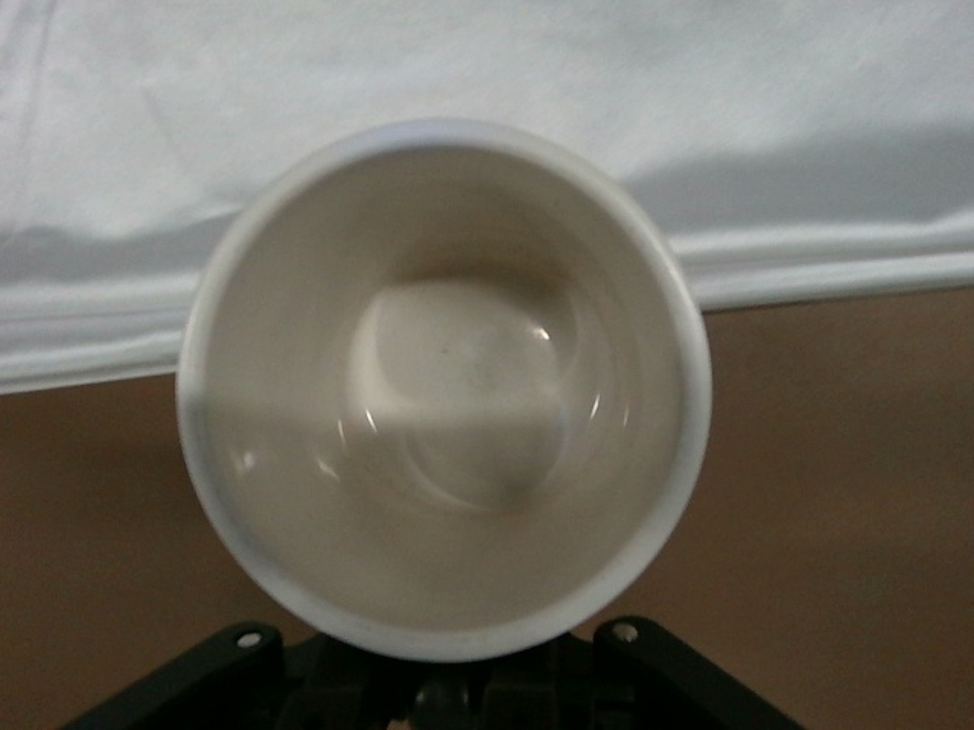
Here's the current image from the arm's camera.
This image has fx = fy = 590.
I'm about to grab the white mug seen at column 445, row 387. How wide is it? Tell me briefly. Answer: Somewhere near 9.1 centimeters.
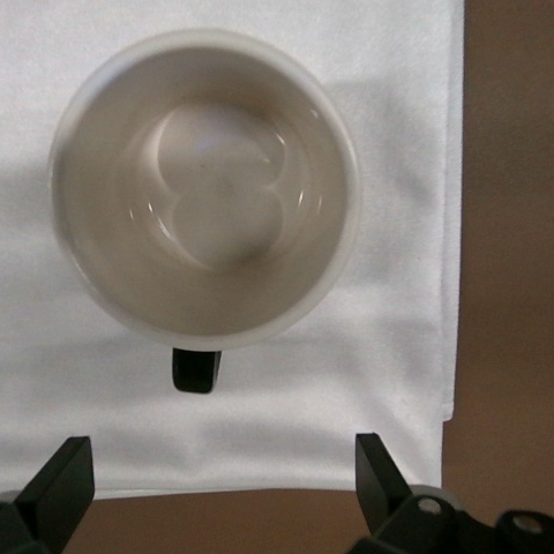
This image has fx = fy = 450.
I'm about to grab the mug seen at column 203, row 176. How wide is it? Tell me briefly. Answer: Somewhere near 13.0 centimeters.
